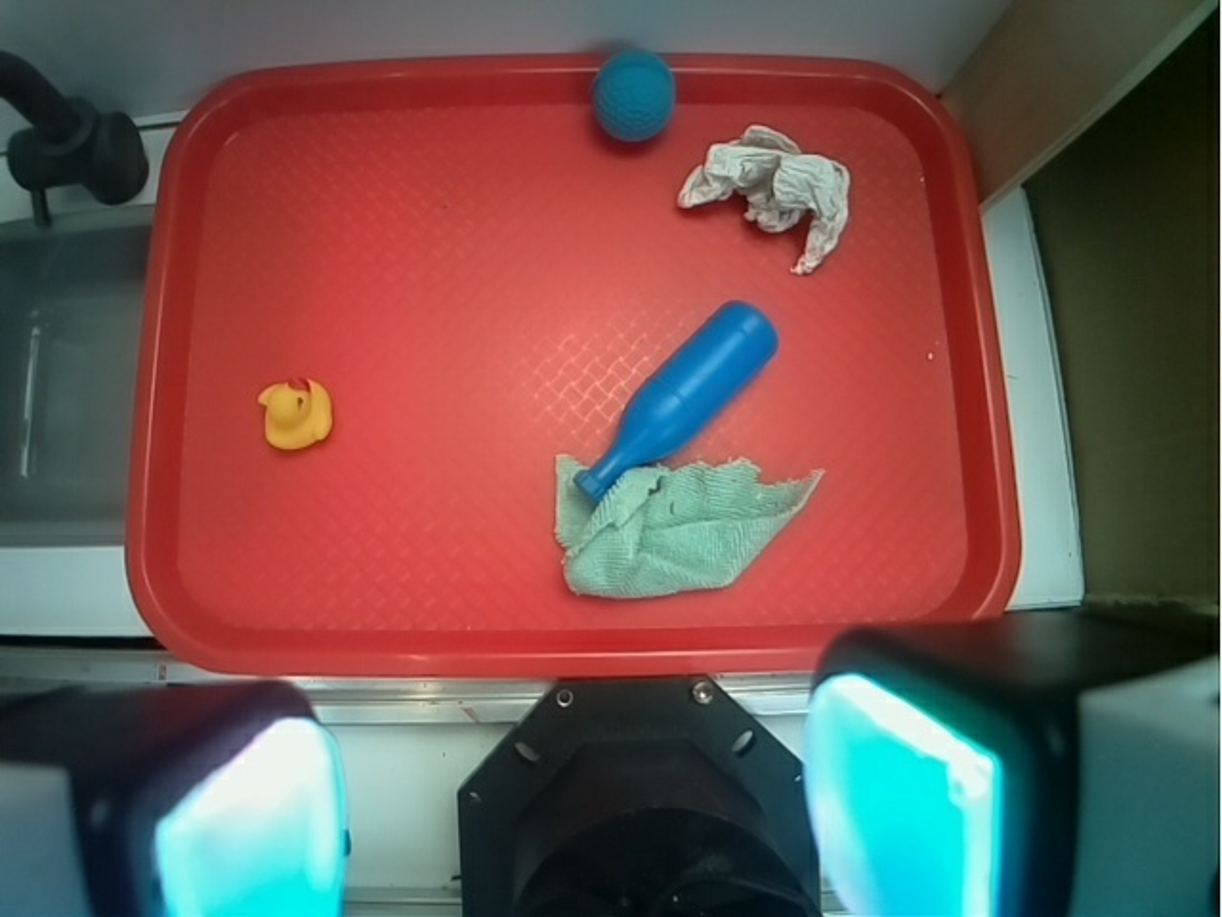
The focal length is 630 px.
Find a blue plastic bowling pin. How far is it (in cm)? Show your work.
Position in the image: (682, 396)
Endpoints: (586, 494), (764, 316)
Size in the image = √((764 − 586)² + (494 − 316)²) = 252 px
True size ≈ 11.4 cm
Depth = focal length × true size / size in the image = 630 × 11.4 / 252 = 28.5 cm
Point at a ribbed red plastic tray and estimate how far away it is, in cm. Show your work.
Position in the image: (480, 230)
Endpoints: (140, 371), (997, 362)
Size in the image = √((997 − 140)² + (371 − 362)²) = 857 px
True size ≈ 41.9 cm
Depth = focal length × true size / size in the image = 630 × 41.9 / 857 = 30.8 cm
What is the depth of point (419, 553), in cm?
29.5
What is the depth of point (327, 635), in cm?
28.8
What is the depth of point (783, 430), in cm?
30.5
